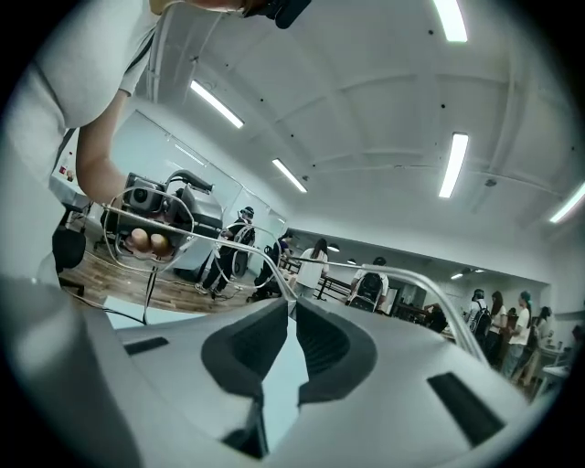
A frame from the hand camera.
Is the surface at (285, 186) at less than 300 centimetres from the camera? No.
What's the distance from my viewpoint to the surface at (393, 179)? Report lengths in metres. Close to 2.852 metres.
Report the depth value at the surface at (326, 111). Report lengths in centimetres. The camera is 215.8 centimetres from the surface at (326, 111).
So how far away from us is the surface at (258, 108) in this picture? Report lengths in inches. Roughly 95.7 inches from the viewpoint.
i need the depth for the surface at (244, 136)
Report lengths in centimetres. The surface at (244, 136) sits about 336.6 centimetres away.
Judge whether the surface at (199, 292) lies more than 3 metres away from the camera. No.
